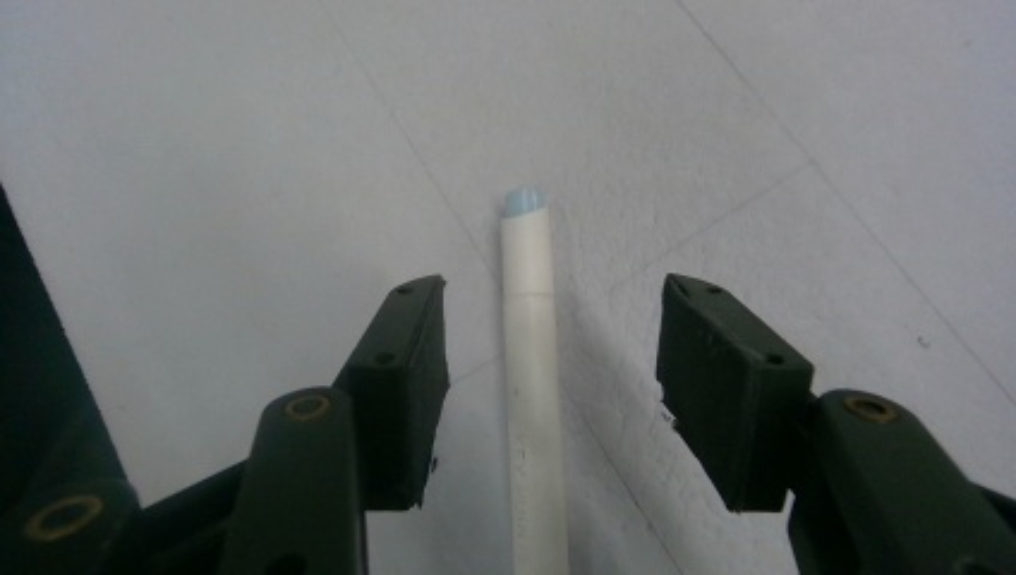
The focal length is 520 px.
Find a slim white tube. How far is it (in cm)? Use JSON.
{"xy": [530, 327], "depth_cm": 13.5}
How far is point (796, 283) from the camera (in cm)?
13.8
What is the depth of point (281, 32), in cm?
16.0
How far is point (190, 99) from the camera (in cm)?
15.5
